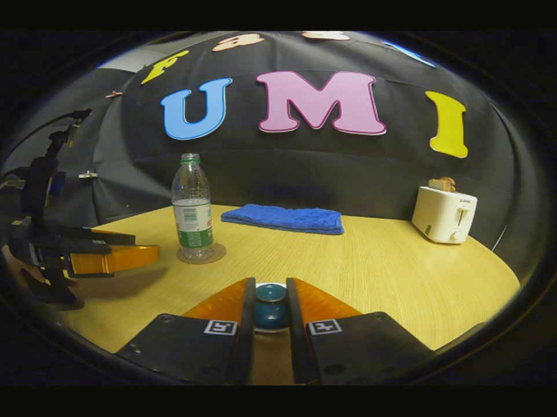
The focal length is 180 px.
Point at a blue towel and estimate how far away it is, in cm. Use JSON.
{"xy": [311, 220], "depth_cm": 44.9}
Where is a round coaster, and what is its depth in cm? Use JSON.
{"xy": [218, 248], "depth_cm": 34.0}
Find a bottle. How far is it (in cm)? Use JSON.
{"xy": [190, 196], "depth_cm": 23.2}
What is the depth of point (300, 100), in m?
0.37
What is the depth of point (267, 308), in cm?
11.2
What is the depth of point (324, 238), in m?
0.39
